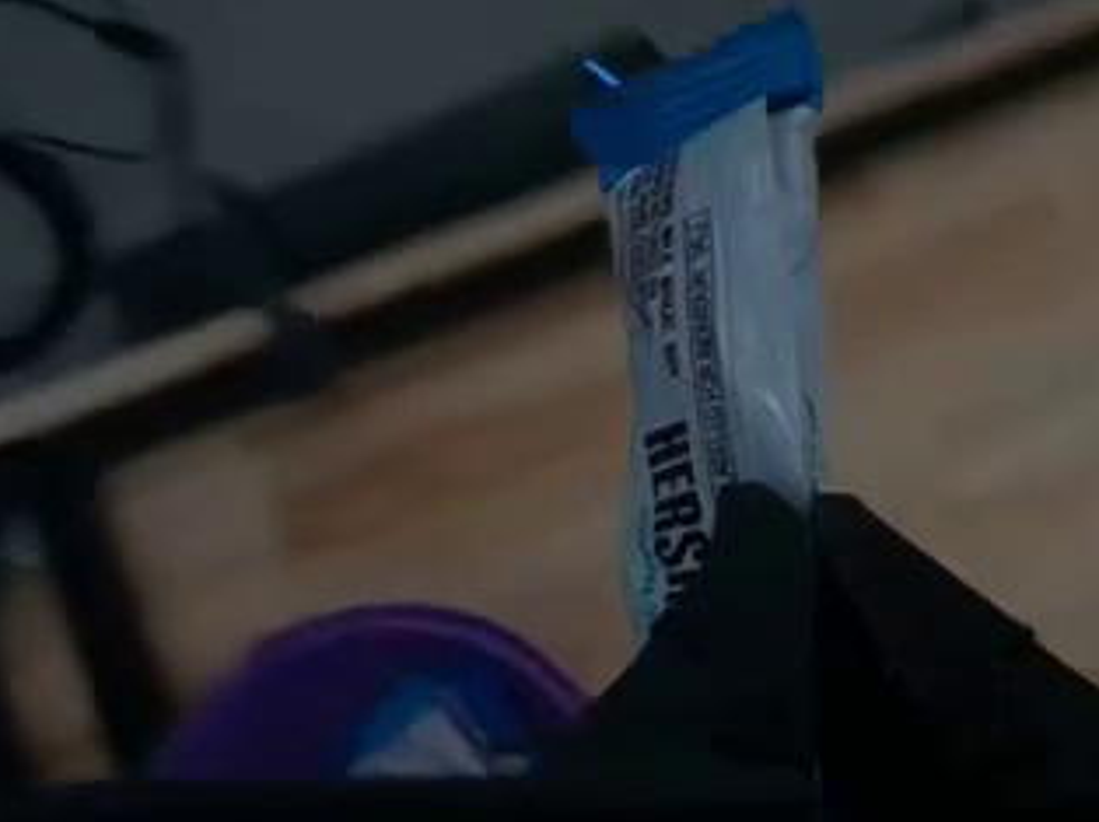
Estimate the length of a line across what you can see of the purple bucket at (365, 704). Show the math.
Actual size ≈ 10.9 cm
Edge pixels: (211, 692), (582, 692)
Size in pixels = 582 - 211 = 371 px
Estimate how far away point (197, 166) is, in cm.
137.2
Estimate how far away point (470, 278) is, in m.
0.48
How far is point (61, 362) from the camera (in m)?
1.30
